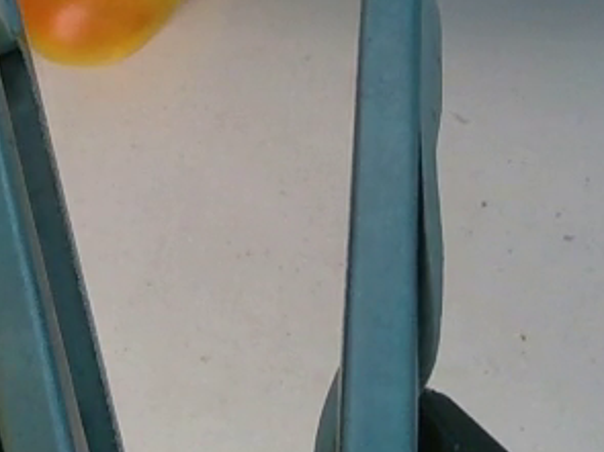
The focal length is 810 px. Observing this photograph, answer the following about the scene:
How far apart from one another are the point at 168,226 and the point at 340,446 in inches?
5.23

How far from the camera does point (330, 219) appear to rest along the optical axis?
202 mm

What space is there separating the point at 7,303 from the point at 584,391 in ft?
0.505

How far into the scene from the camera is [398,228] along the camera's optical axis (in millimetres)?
87

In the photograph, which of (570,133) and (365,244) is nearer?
(365,244)

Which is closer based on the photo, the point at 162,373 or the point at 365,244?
the point at 365,244

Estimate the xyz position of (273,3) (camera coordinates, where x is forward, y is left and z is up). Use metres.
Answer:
(0.202, 0.007, 0.057)

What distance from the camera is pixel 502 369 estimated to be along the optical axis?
7.86 inches

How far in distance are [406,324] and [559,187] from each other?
4.95 inches

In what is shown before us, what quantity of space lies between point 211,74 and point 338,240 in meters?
0.053

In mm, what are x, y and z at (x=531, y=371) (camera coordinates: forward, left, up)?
(199, -53, -34)

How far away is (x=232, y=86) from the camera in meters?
0.203

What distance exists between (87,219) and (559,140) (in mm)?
120

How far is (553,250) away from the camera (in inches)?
7.78

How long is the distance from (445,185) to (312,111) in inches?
1.46

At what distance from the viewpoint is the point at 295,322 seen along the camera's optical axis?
0.668 feet

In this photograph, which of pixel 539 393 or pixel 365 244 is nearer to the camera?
pixel 365 244

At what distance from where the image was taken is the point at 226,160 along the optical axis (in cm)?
20.4

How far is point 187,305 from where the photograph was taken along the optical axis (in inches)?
8.11

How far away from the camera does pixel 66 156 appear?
0.681 ft

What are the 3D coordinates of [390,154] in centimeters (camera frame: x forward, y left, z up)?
(8.9, -0.9, 0.8)
